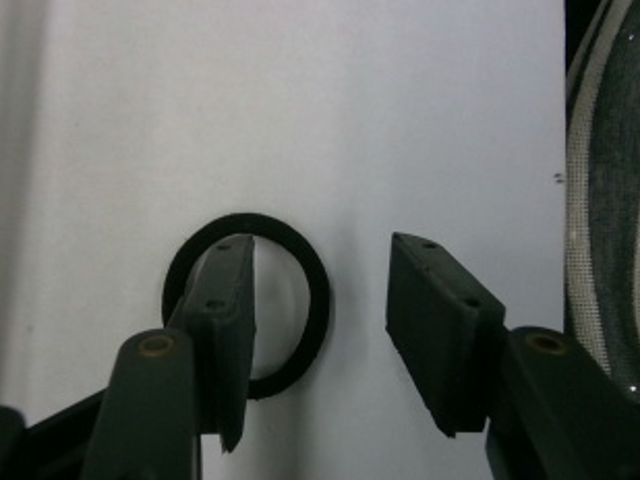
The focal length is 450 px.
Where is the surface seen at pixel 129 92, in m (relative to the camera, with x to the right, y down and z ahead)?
(-0.054, -0.042, 0.122)

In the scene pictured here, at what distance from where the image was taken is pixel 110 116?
12.1 centimetres

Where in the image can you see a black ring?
(247, 220)

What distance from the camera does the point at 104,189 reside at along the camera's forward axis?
0.119 metres

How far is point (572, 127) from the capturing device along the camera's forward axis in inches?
6.44

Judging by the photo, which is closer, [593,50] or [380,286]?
[380,286]

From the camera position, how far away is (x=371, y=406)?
11.9cm

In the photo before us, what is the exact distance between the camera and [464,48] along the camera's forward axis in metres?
0.132

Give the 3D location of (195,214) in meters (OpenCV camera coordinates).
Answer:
(-0.034, -0.007, 0.120)

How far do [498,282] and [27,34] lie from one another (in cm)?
14.9

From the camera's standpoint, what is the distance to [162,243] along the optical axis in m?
0.119

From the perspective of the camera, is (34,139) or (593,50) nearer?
(34,139)

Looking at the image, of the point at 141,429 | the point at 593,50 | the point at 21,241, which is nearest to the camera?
the point at 141,429

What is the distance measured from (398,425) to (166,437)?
8.2 centimetres

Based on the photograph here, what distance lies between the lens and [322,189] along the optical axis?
0.124 meters

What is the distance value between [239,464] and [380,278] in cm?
6.1

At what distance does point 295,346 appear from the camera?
0.119 m

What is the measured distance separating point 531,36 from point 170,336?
0.425 feet
